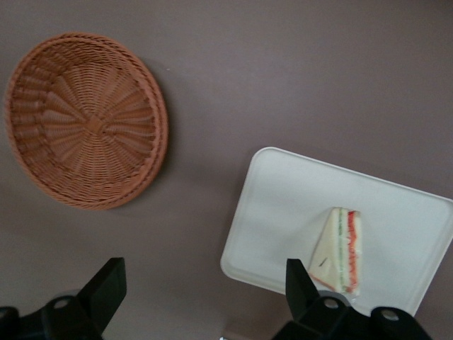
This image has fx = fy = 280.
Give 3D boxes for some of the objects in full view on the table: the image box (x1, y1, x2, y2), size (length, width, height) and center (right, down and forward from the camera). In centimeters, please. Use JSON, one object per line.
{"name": "brown wicker basket", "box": [6, 33, 168, 210], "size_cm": [28.2, 28.0, 6.0], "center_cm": [-23.7, -7.8, 48.5]}

